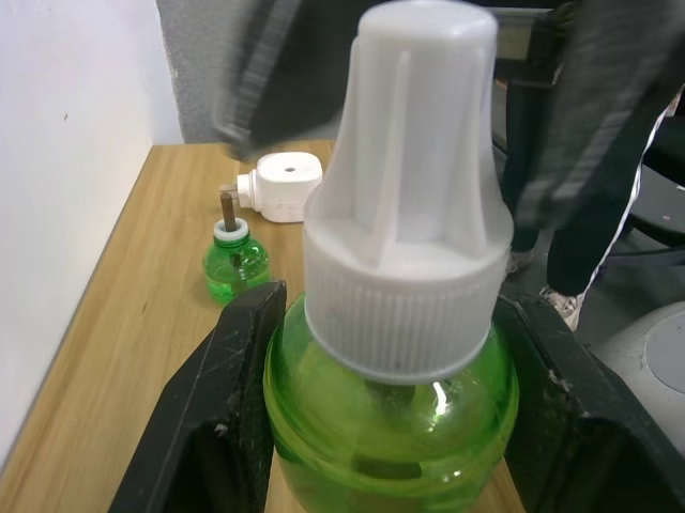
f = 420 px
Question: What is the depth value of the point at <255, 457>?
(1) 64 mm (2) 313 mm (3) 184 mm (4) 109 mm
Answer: 1

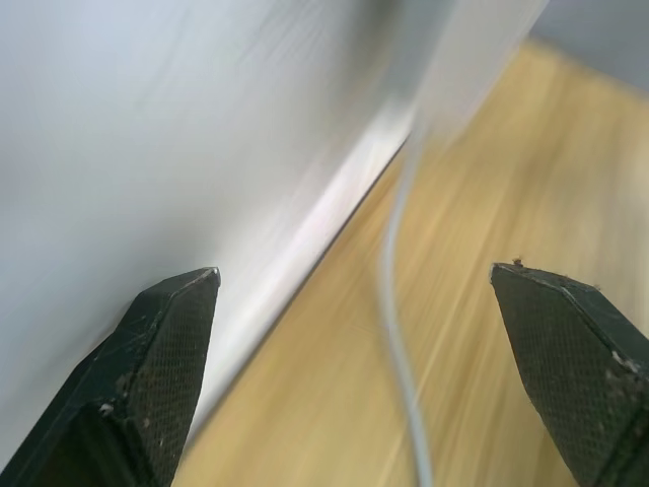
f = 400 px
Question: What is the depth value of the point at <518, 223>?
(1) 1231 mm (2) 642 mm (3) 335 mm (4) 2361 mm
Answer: 3

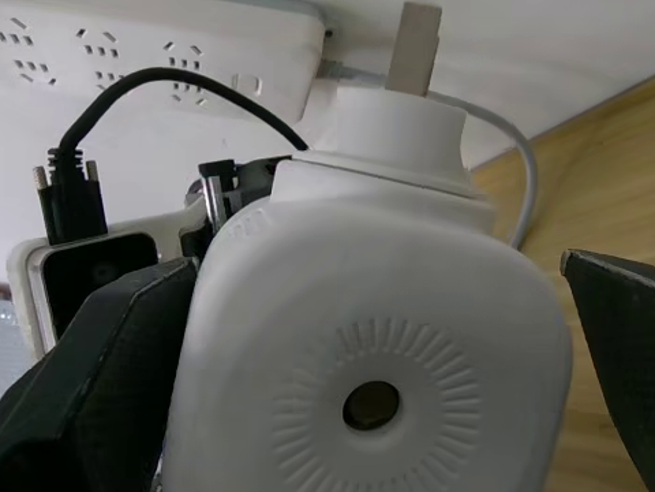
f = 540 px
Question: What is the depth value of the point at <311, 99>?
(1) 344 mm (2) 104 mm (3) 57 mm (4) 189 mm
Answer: 1

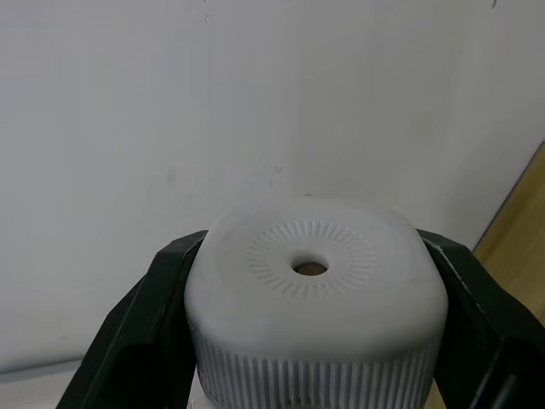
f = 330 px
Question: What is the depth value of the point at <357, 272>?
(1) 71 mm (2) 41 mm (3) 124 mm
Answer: 1

